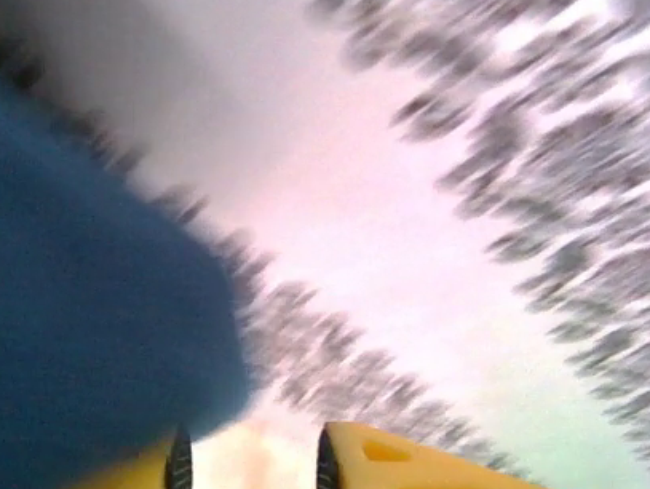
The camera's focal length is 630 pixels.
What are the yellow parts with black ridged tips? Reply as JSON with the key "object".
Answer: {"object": "gripper fingers"}
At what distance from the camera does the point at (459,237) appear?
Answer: Looks like 0.182 m.
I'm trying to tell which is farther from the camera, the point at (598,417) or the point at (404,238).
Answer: The more distant is the point at (598,417).
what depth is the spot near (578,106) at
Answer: Somewhere near 0.137 m.
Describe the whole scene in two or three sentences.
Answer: The view is tilted and blurred, showing a pale, pinkish-white surface with bands of dark grey leaf-like or speckled patterning running diagonally across it. A large, smooth dark blue shape fills much of the left side. Two yellow gripper fingers with black ridged tips reach in from the bottom edge.
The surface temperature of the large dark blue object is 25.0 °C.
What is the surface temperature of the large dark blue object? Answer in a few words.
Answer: 25.0 °C
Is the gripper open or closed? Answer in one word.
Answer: Open
